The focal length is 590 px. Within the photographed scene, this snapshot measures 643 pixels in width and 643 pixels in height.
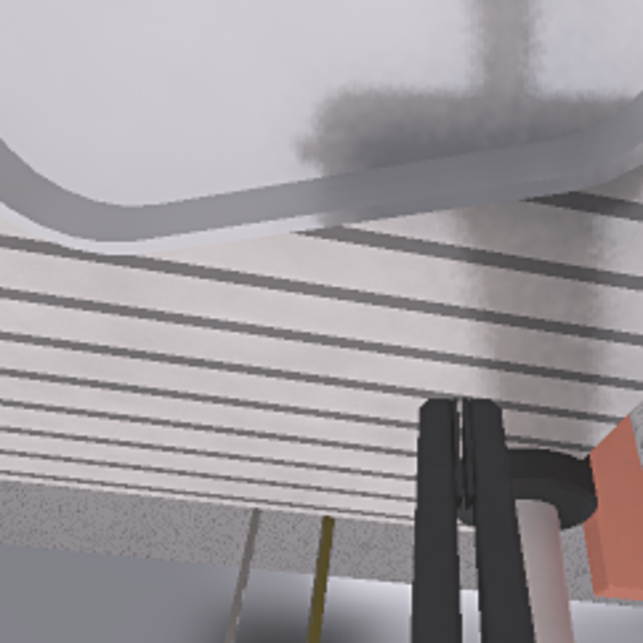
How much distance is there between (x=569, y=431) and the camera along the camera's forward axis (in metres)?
0.322

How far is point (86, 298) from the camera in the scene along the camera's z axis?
275 millimetres

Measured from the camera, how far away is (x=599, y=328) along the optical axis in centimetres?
24.3

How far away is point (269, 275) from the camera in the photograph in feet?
0.798

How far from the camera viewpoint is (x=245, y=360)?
0.987ft

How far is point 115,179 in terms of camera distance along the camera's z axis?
0.206m

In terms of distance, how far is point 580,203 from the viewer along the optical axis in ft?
0.611
